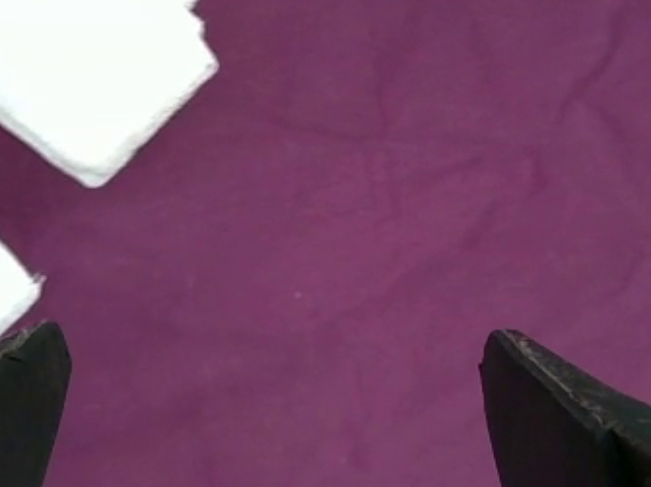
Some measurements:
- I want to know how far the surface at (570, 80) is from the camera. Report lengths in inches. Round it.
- 11 in
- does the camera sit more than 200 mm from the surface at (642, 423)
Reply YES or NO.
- NO
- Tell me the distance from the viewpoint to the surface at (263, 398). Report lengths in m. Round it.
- 0.27 m
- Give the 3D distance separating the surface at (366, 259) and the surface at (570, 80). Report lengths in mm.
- 95 mm
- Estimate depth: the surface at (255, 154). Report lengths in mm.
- 236 mm
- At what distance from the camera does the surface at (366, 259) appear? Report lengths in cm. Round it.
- 26 cm
